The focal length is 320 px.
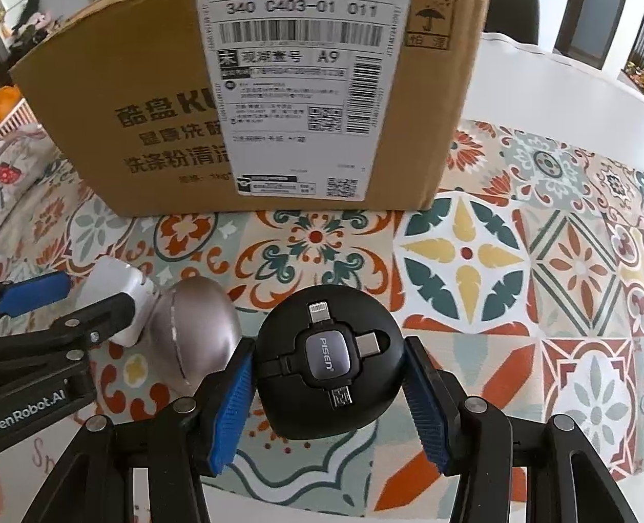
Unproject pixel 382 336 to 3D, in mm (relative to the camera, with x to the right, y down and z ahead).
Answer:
(20, 25, 101)

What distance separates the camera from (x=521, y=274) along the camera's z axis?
16.5cm

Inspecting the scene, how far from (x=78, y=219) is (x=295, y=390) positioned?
254mm

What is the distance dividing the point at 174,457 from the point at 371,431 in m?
0.105

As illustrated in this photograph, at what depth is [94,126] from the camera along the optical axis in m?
0.125

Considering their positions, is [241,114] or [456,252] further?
[456,252]

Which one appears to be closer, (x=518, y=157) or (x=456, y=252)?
(x=456, y=252)

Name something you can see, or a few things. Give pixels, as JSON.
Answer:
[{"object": "black cable reel", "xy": [328, 367]}]

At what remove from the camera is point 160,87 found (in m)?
0.110

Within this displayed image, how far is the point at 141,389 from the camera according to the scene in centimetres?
14.9

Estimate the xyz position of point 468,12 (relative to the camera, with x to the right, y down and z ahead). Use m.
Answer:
(0.051, -0.088, 0.076)

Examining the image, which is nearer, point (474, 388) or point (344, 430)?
point (344, 430)

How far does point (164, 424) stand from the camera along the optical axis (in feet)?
0.210

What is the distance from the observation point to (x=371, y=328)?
4.00 inches

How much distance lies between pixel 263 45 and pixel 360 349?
0.374ft

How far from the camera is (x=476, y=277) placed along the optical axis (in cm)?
16.7

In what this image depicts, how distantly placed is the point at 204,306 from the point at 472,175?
0.194m

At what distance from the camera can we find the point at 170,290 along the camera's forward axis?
148mm
